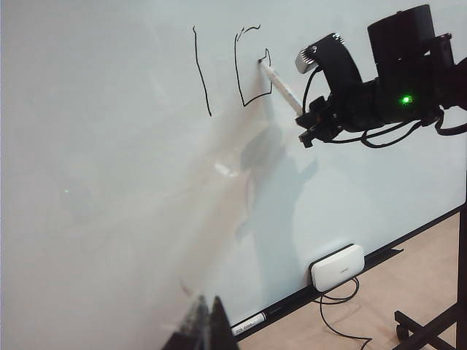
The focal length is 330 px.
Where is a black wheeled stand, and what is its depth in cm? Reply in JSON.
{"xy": [425, 335], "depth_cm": 93.3}
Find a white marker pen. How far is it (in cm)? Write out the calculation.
Pixel: (260, 317)
Opposite edges: (232, 332), (264, 315)
Apparent size = sqrt((264 - 232)^2 + (332 - 315)^2) = 36 px
Physical size ≈ 6.9 cm
Distance from the camera = focal length * physical size / apparent size = 330 * 6.9 / 36 = 63.2 cm
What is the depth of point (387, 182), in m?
0.733
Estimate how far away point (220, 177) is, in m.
0.552
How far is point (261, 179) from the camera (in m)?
0.588
